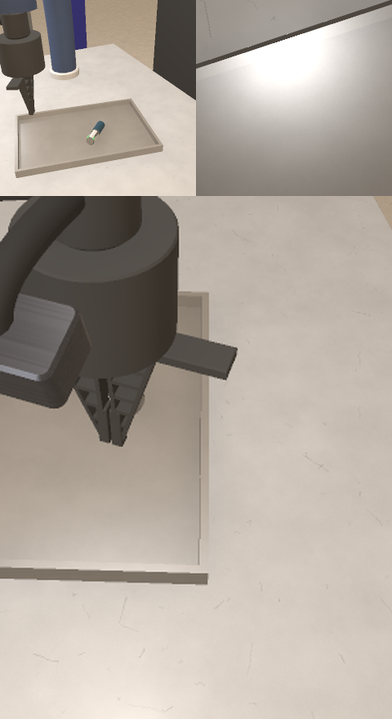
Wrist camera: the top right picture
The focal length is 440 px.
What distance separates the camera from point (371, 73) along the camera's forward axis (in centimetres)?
23.9

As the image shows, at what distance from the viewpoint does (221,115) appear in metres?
0.239

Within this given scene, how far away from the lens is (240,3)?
227mm

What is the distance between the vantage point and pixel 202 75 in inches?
8.63

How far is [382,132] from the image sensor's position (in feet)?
0.816

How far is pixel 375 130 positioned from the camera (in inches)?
9.76
